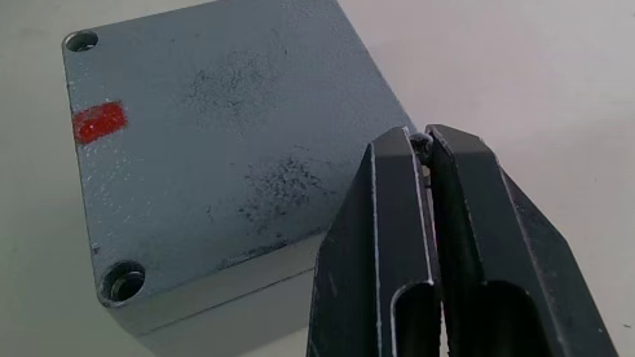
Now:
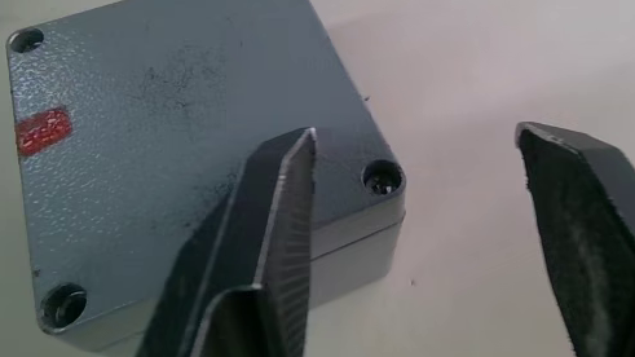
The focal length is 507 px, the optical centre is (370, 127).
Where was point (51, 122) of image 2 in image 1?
[106, 114]
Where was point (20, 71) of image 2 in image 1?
[75, 68]
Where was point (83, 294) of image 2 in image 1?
[138, 273]
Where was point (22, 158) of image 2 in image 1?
[80, 146]
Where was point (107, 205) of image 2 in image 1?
[163, 190]
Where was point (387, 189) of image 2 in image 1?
moved
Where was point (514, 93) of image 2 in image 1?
[519, 119]
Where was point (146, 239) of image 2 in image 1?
[201, 223]
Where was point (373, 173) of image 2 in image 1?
moved
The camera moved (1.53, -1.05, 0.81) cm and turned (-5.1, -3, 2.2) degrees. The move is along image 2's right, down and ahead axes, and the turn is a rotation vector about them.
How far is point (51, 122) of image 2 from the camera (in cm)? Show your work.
Match in image 1: (106, 114)
Lens distortion: small
Without the rotation = (106, 114) rotated by (5.1, 3, -2.2) degrees = (136, 79)
Parallax in x = 136 - 51 = 85 px
Pixels from centre = 136 - 370 = -234 px
Depth = (focal length · move right - pixels from centre · move ahead) / parallax = (507 · 1.53 - (-234) · 0.81) / 85 = (775.71 - (-189.54)) / 85 = 965.25 / 85 = 11.4 cm
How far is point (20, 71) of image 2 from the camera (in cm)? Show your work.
Match in image 1: (75, 68)
Lens distortion: small
Without the rotation = (75, 68) rotated by (5.1, 3, -2.2) degrees = (103, 35)
Parallax in x = 103 - 20 = 83 px
Pixels from centre = 103 - 370 = -267 px
Depth = (focal length · move right - pixels from centre · move ahead) / parallax = (507 · 1.53 - (-267) · 0.81) / 83 = (775.71 - (-216.27)) / 83 = 991.98 / 83 = 12.0 cm
